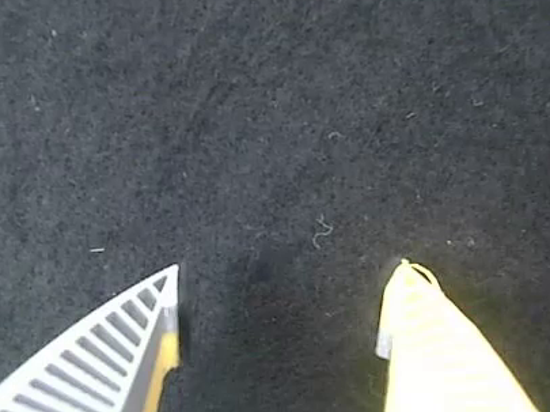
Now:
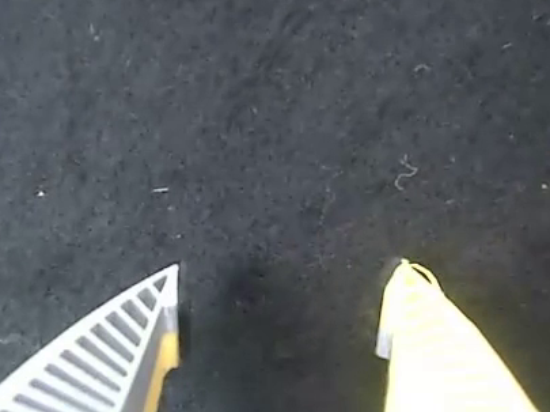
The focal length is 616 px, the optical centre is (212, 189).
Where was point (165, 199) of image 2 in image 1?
[100, 258]
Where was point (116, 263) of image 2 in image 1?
[54, 320]
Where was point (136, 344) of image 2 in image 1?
on the gripper
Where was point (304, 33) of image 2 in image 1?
[229, 104]
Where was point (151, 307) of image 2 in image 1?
on the gripper
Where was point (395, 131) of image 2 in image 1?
[313, 192]
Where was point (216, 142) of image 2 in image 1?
[149, 203]
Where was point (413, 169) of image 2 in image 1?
[330, 227]
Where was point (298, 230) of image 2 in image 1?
[226, 286]
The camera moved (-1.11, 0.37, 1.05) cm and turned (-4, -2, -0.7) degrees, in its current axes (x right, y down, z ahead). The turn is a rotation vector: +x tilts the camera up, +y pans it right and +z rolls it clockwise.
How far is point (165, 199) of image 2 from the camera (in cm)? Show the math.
Match in image 1: (100, 258)
Lens distortion: small
Corrected for the turn = (100, 258) rotated by (4, 2, 0.7) degrees = (122, 213)
Disparity in x = 122 − 165 = -43 px
Pixels from centre = 122 − 212 = -90 px
Depth = (focal length × move right − pixels from centre × move ahead) ÷ disparity = (616 × (-1.11) − (-90) × 1.05) ÷ (-43) = (-683.76 − (-94.5)) ÷ (-43) = -589.26 ÷ (-43) = 13.7 cm
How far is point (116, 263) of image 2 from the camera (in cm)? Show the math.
Match in image 1: (54, 320)
Lens distortion: small
Corrected for the turn = (54, 320) rotated by (4, 2, 0.7) degrees = (77, 273)
Disparity in x = 77 − 116 = -39 px
Pixels from centre = 77 − 212 = -135 px
Depth = (focal length × move right − pixels from centre × move ahead) ÷ disparity = (616 × (-1.11) − (-135) × 1.05) ÷ (-39) = (-683.76 − (-141.75)) ÷ (-39) = -542.01 ÷ (-39) = 13.9 cm
